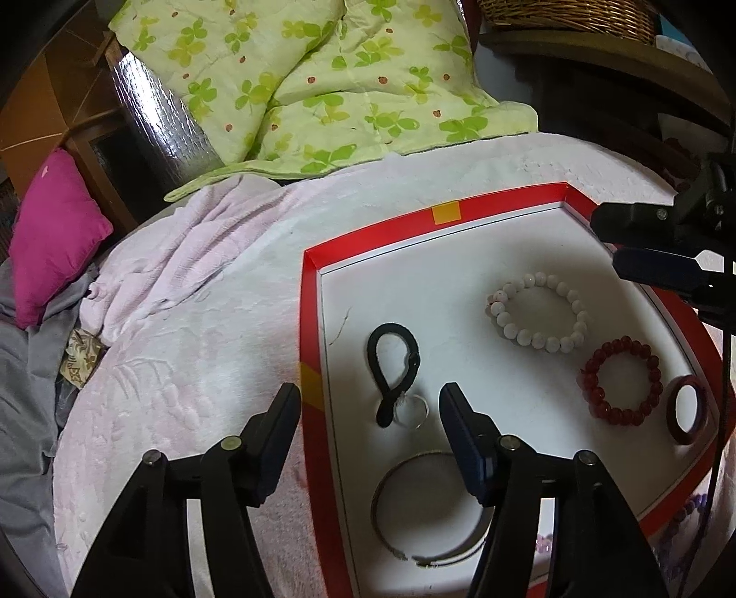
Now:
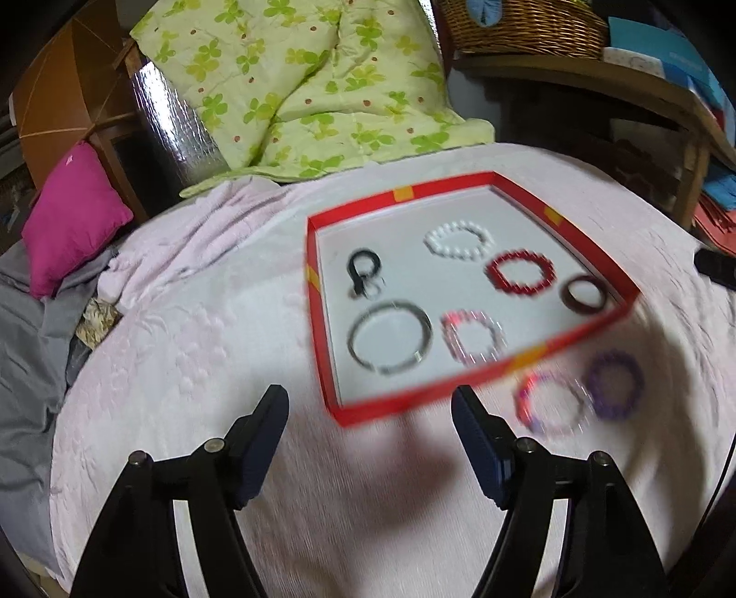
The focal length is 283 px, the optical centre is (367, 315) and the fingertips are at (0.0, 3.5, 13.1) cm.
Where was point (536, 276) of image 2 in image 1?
[640, 388]
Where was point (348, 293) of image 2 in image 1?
[370, 414]
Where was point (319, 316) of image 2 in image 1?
[321, 466]
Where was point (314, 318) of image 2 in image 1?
[313, 467]
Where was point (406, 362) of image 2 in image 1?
[453, 552]
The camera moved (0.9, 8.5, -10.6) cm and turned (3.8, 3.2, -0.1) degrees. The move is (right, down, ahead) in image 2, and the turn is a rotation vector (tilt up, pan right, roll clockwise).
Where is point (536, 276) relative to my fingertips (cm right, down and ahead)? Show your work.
Same point in image 1: (640, 388)
Lens distortion: too large to triangulate
Depth ≈ 22.1 cm
Right of the camera ≈ 15.2 cm
Down from the camera ≈ -3.5 cm
From the fingertips = (right, down, depth) − fingertips = (15.2, -3.5, 22.1) − (0.0, 3.5, 13.1) = (15.2, -7.0, 9.0) cm
Between the fingers? no
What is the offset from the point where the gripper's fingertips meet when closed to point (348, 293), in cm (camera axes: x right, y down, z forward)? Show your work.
Same point in image 1: (370, 414)
Lens distortion: small
With the camera's turn undone = (370, 414) rotated by (-3.8, -3.2, 0.1) degrees = (354, 436)
Shift in y = 436 − 293 = 143 px
Pixels from centre = 436 − 315 = 121 px
Depth = (focal length × move down − pixels from centre × move ahead) ÷ shift = (283 × 8.5 − 121 × (-10.6)) ÷ 143 = (2405.5 − (-1282.6)) ÷ 143 = 3688.1 ÷ 143 = 25.8 cm
Right of the camera = (x − centre x) × depth ÷ focal length = (348 − 367) × 25.8 ÷ 283 = -1.7 cm
Down from the camera = (y − centre y) × depth ÷ focal length = (293 − 315) × 25.8 ÷ 283 = -2.0 cm
From the fingertips = (right, down, depth) − fingertips = (-1.7, -2.0, 25.8) − (0.0, 3.5, 13.1) = (-1.7, -5.5, 12.7) cm
Between the fingers? no
